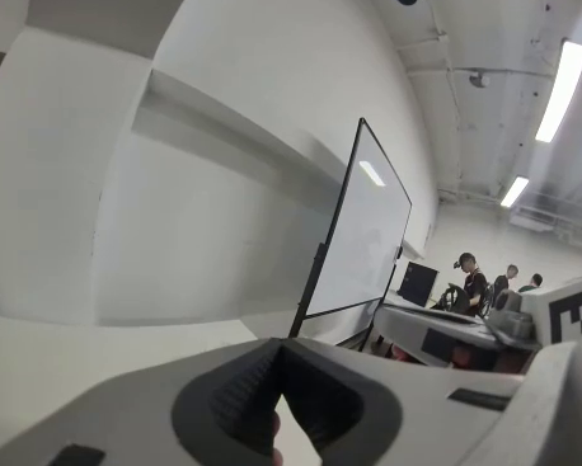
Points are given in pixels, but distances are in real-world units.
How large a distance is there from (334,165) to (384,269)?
3.087ft

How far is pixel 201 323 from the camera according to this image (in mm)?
791

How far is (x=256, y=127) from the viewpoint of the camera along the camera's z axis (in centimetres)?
68.8

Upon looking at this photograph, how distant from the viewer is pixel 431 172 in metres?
3.135

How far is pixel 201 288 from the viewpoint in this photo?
30.38 inches

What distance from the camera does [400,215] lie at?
4.954 feet

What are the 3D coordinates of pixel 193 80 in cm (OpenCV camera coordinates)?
(-28.5, -48.3, 46.6)

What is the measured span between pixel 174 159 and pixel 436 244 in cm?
511.2

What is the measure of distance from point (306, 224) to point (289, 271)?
12.22 inches

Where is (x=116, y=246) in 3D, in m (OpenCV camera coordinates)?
(-0.594, 0.039, 0.500)

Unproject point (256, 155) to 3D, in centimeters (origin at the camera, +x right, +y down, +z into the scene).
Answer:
(-15.7, -36.5, 85.9)

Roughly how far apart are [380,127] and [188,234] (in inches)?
63.22

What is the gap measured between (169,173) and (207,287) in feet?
1.683

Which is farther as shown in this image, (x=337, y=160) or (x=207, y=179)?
(x=337, y=160)

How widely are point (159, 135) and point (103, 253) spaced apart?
1.504ft

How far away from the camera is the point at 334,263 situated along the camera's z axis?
35.24 inches

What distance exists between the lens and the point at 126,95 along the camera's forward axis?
0.326 meters

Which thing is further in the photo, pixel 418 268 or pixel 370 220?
pixel 418 268

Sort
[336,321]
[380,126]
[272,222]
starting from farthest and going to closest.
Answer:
[336,321] → [380,126] → [272,222]

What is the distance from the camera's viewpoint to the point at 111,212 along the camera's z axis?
1.554ft

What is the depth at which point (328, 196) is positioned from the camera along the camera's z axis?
1.292 meters

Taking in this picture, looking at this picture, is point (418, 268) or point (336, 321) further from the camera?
point (418, 268)

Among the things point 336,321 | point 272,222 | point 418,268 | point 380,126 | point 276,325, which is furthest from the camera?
point 418,268
